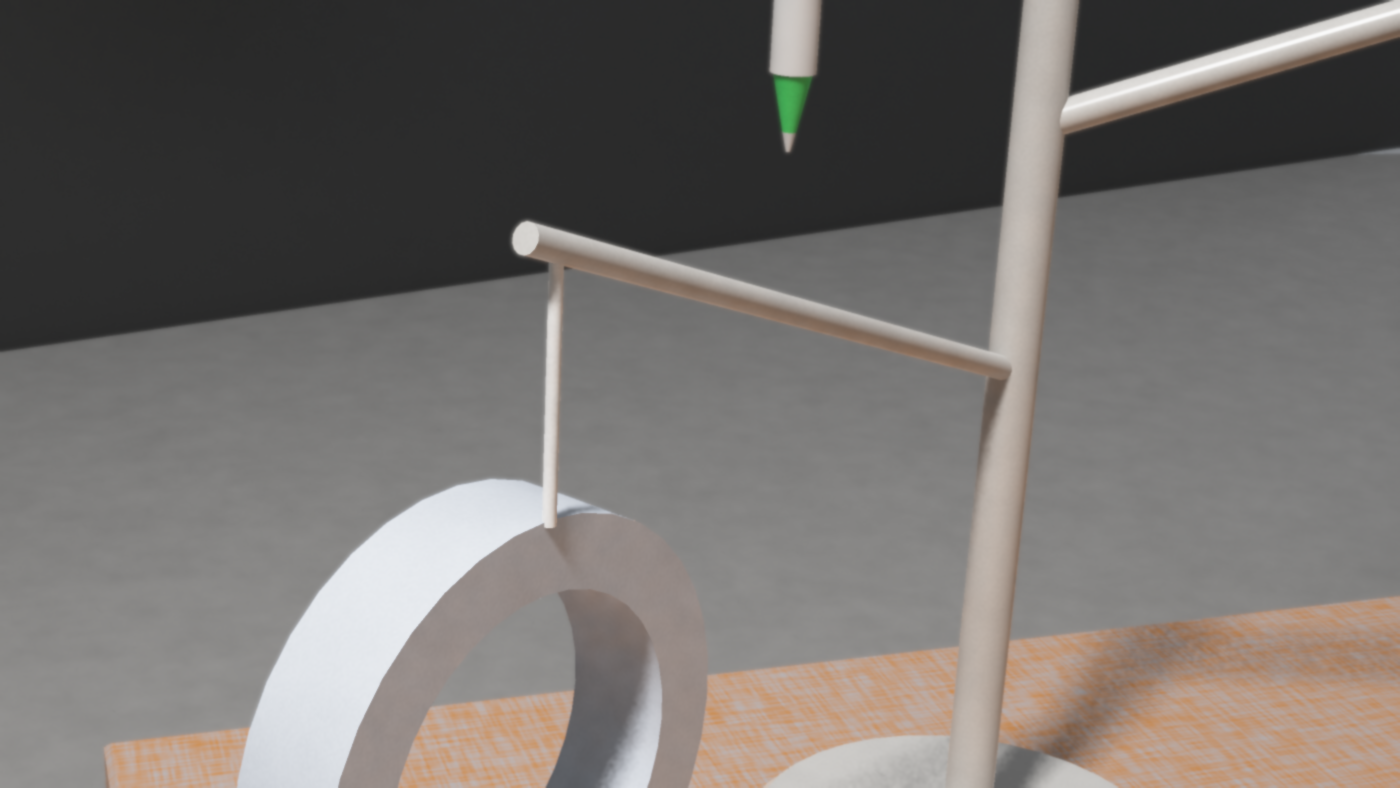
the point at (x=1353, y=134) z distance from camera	5.40m
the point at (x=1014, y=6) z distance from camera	4.51m
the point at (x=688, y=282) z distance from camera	0.39m
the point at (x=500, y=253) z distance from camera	3.88m
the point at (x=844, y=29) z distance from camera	4.23m
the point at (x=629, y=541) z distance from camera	0.40m
